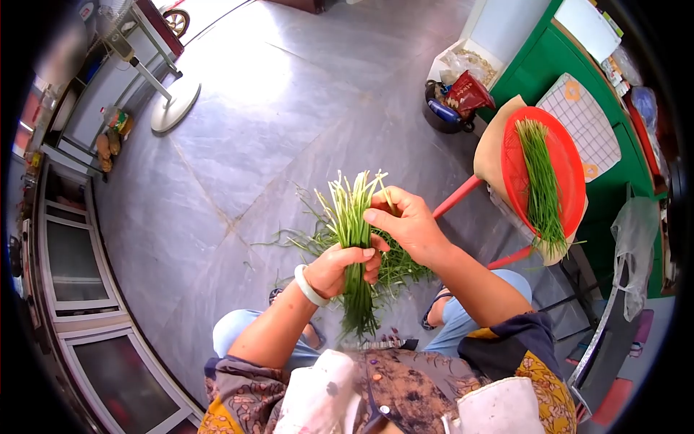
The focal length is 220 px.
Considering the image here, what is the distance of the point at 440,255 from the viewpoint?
0.865 feet

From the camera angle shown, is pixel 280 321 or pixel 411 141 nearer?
pixel 280 321

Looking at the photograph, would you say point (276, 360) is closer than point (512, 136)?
Yes

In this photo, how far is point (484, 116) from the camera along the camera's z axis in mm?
744

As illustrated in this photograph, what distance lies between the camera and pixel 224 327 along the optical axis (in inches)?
12.56

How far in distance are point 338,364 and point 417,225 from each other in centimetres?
19.3

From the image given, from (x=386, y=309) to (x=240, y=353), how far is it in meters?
0.570

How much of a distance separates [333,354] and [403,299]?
553mm

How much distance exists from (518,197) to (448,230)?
15.91 inches

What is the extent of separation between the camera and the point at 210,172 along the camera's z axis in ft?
2.776

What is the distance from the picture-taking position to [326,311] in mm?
722

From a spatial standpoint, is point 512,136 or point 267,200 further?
point 267,200

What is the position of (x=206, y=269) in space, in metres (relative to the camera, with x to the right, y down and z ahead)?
(-0.553, 0.230, 0.745)

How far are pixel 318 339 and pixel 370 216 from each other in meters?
0.577

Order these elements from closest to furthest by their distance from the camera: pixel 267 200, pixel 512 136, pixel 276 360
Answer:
1. pixel 276 360
2. pixel 512 136
3. pixel 267 200

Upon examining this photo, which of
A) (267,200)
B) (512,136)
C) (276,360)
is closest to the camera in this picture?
(276,360)

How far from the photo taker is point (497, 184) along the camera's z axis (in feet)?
1.449

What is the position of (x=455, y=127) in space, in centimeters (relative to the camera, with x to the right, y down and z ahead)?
(43.2, -32.8, 74.6)

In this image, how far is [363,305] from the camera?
339mm

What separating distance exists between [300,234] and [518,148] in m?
0.735

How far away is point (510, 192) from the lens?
15.20 inches

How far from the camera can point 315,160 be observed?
0.817 m

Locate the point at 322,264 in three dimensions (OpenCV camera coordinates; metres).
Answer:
(-0.032, 0.073, 0.302)
